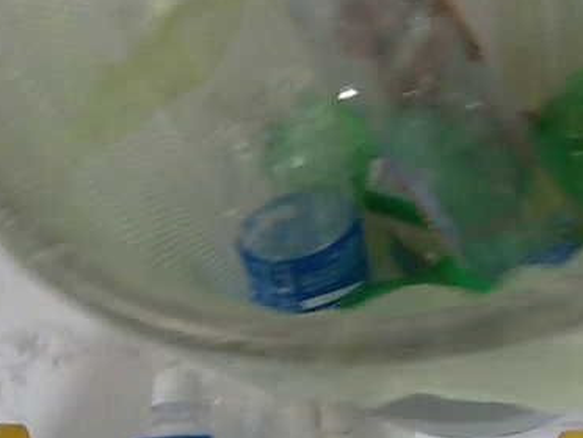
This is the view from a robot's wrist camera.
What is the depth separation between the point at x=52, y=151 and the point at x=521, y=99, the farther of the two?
18.2 cm.

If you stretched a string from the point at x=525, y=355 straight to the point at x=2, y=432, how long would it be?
7.9 cm.

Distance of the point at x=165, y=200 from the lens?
27.3 cm.

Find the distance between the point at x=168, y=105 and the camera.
29.4 cm.

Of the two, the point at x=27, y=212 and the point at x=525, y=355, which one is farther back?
The point at x=27, y=212.

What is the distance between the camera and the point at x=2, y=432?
8.6 cm.

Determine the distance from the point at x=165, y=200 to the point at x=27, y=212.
12.4 cm.

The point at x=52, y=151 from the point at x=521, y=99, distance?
29.4 cm.

